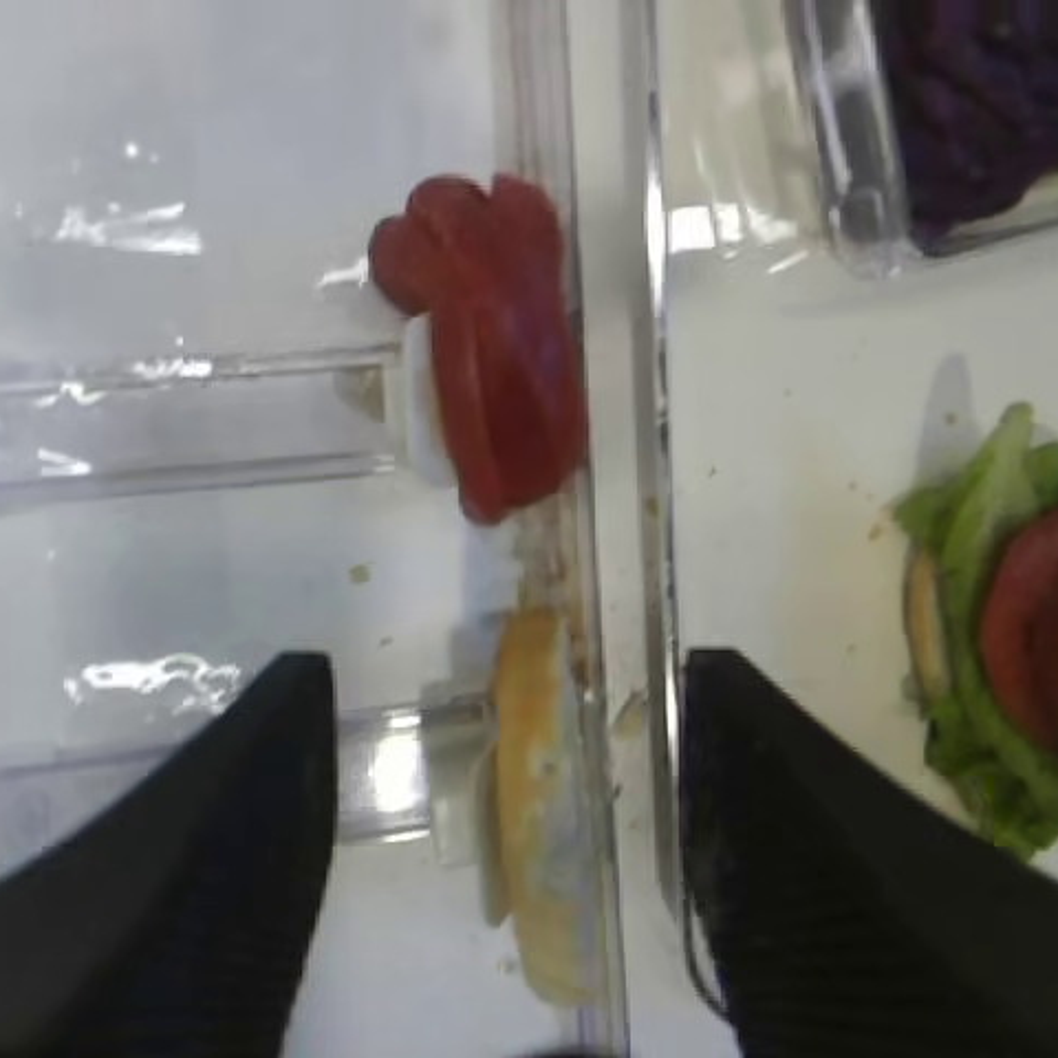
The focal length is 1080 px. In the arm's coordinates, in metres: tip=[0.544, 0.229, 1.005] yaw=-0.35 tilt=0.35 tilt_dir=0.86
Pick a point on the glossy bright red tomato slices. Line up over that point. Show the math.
Glossy bright red tomato slices: at (490, 340)
Where the gripper would land: (419, 551)
Offset right in the image ~ 0.013 m
Offset up in the image ~ 0.053 m
Image right, in the arm's axes = (cos(yaw), sin(yaw)) = (cos(-0.35), sin(-0.35)) = (0.939, -0.343)
Image up, in the arm's axes = (-sin(yaw), cos(yaw)) = (0.343, 0.939)
Move = offset right * image right + offset up * image up = 0.013 * (0.939, -0.343) + 0.053 * (0.343, 0.939) = (0.030, 0.045) m
Goal = tip + move = (0.544, 0.229) + (0.030, 0.045) = (0.574, 0.274) m
Length of the move = sqrt(0.030**2 + 0.045**2) = 0.054 m
Lined up before moving (within 0.02 m)? 0.054 >= 0.02, so no
